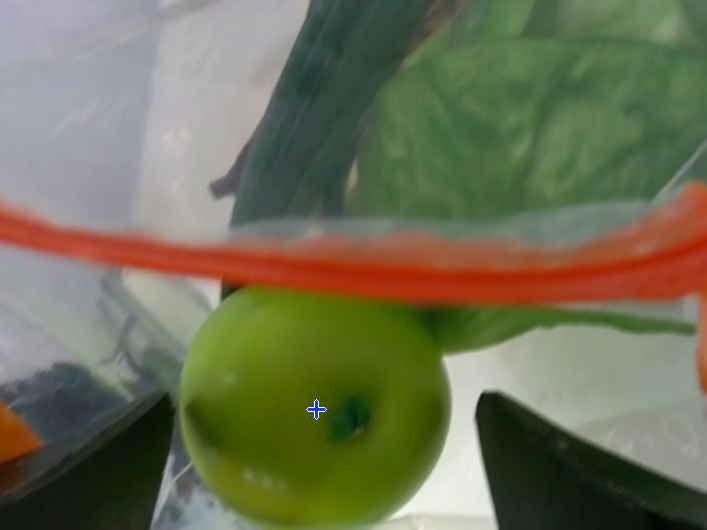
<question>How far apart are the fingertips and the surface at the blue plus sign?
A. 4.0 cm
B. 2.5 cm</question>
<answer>B</answer>
